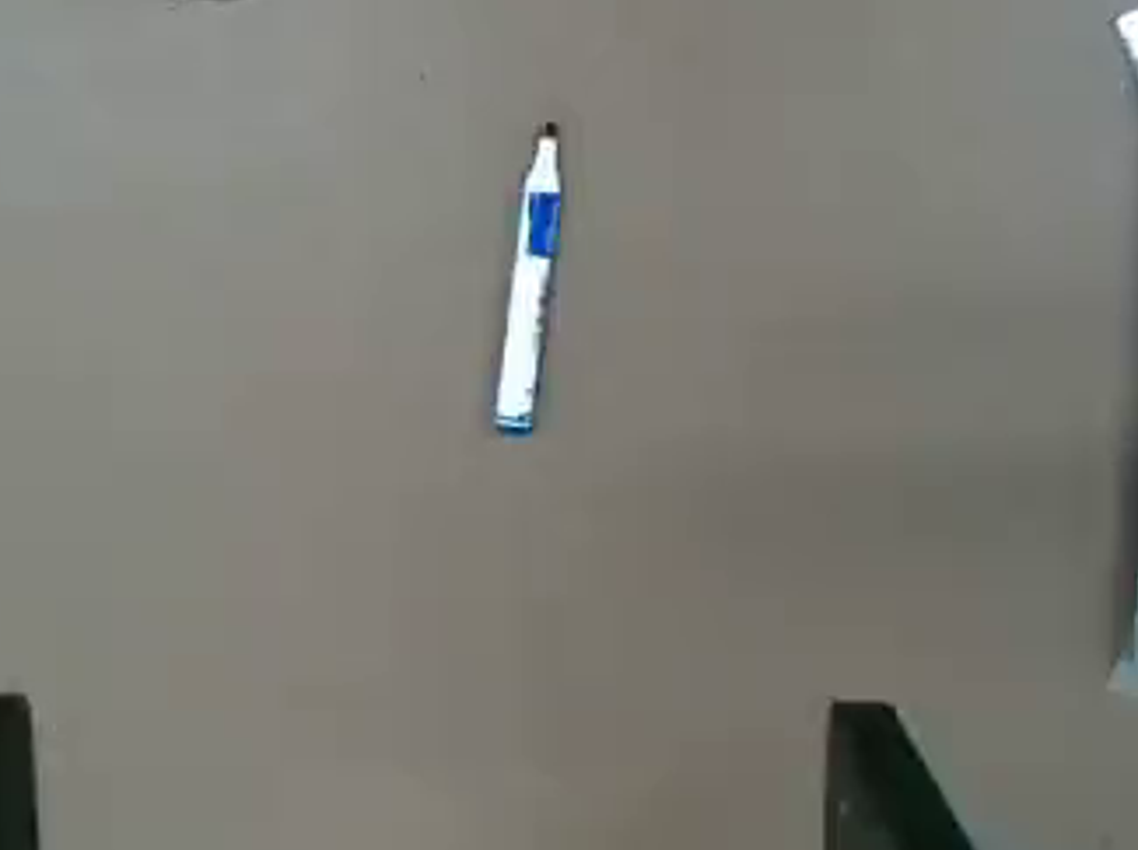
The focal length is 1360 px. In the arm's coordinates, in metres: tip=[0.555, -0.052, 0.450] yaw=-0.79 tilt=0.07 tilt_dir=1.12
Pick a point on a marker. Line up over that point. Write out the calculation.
Marker: at (523, 288)
Spot straight below the gripper: (531, 333)
Offset right in the picture ≈ -0.004 m
Offset up in the picture ≈ 0.020 m
Picture right, in the arm's axes = (cos(yaw), sin(yaw)) = (cos(-0.79), sin(-0.79)) = (0.704, -0.710)
Picture up, in the arm's axes = (-sin(yaw), cos(yaw)) = (0.710, 0.704)
Move = offset right × picture right + offset up × picture up = -0.004 × (0.704, -0.710) + 0.020 × (0.710, 0.704) = (0.011, 0.017) m
Goal = tip + move = (0.555, -0.052) + (0.011, 0.017) = (0.566, -0.035) m
Distance to move = √(0.011² + 0.017²) = 0.02025 m
Lined up before the move (within 0.02 m)? 0.02025 ≥ 0.02, so no
